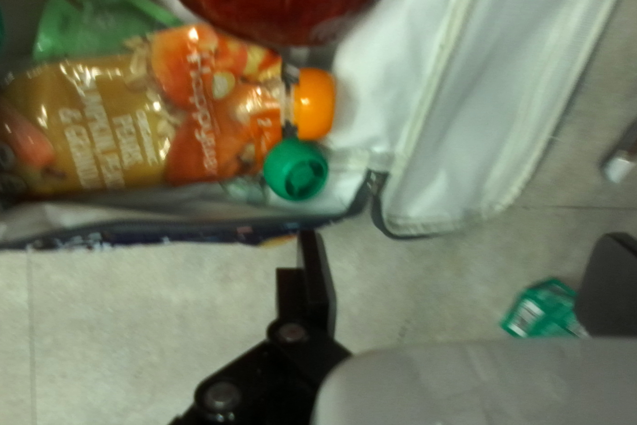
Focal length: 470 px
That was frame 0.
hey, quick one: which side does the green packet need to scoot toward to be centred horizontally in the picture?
right
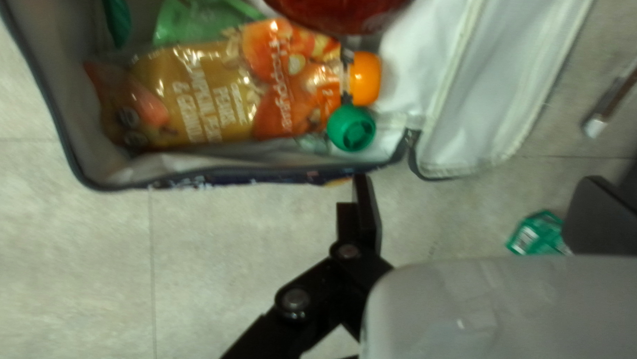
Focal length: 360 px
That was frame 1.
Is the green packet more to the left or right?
left
